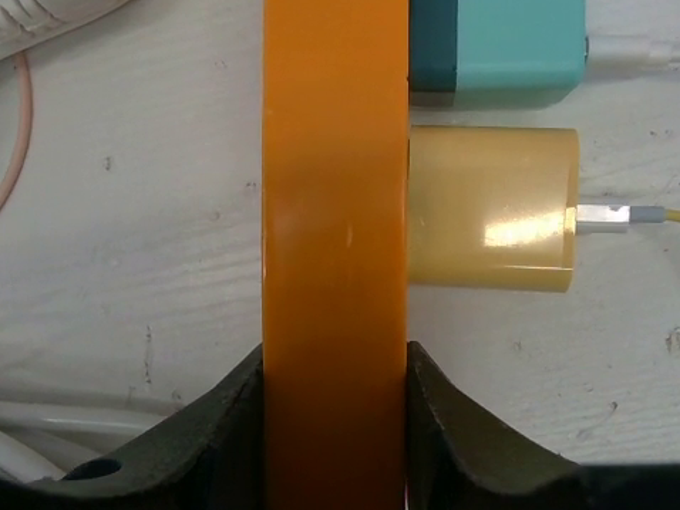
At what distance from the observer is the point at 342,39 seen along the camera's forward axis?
11.8 cm

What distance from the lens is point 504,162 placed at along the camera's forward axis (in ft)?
0.457

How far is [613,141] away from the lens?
15.4 centimetres

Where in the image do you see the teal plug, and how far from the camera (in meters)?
(495, 16), 0.131 meters

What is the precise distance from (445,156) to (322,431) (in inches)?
2.90

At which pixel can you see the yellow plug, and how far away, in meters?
(492, 209), 0.139 meters

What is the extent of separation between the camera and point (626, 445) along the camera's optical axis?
15.6 cm

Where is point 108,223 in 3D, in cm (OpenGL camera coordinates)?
(-6.9, 0.9, -17.0)

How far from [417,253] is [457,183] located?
0.020 m

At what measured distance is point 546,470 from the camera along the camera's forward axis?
0.212 ft

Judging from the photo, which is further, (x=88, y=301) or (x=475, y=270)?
(x=88, y=301)

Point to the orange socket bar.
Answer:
(337,196)

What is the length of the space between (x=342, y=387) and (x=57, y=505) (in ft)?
0.261

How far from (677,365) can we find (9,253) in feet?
0.663

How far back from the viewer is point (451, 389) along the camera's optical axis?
4.08 inches

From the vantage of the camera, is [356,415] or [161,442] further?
[356,415]

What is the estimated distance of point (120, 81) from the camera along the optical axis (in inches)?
6.63

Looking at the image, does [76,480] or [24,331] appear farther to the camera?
[24,331]

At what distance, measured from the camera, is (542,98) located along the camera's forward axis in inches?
5.68

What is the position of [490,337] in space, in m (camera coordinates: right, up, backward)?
(0.044, -0.024, -0.159)
